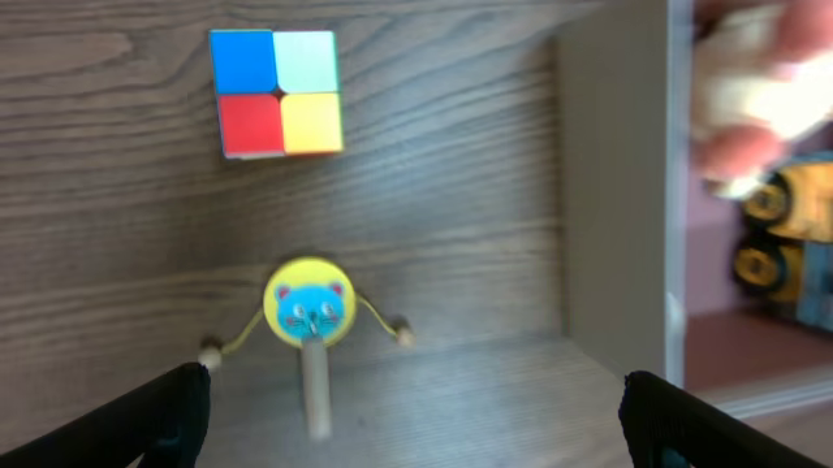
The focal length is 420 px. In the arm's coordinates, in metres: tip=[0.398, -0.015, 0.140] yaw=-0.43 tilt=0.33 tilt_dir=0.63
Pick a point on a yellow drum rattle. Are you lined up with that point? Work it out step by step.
Yellow drum rattle: at (310, 298)
Going straight down, the gripper lands at: (372, 249)
Error right in the picture ≈ -0.035 m
Error up in the picture ≈ -0.025 m
Picture right, in the arm's axes = (cos(yaw), sin(yaw)) = (cos(-0.43), sin(-0.43)) = (0.909, -0.417)
Picture up, in the arm's axes = (-sin(yaw), cos(yaw)) = (0.417, 0.909)
Move = error right × picture right + error up × picture up = -0.035 × (0.909, -0.417) + (-0.025) × (0.417, 0.909) = (-0.042, -0.008) m
Target = tip + move = (0.398, -0.015) + (-0.042, -0.008) = (0.356, -0.023) m
Distance to move = √((-0.042)² + (-0.008)²) = 0.043 m
Lined up (within 0.02 m)? 0.043 ≥ 0.02, so no
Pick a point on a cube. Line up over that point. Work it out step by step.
Cube: at (276, 70)
Going straight down, the gripper lands at: (372, 249)
Error right in the picture ≈ -0.041 m
Error up in the picture ≈ 0.086 m
Picture right, in the arm's axes = (cos(yaw), sin(yaw)) = (cos(-0.43), sin(-0.43)) = (0.909, -0.417)
Picture up, in the arm's axes = (-sin(yaw), cos(yaw)) = (0.417, 0.909)
Move = error right × picture right + error up × picture up = -0.041 × (0.909, -0.417) + 0.086 × (0.417, 0.909) = (-0.001, 0.095) m
Target = tip + move = (0.398, -0.015) + (-0.001, 0.095) = (0.397, 0.080) m
Distance to move = √((-0.001)² + 0.095²) = 0.095 m
Already lined up (within 0.02 m)? 0.095 ≥ 0.02, so no
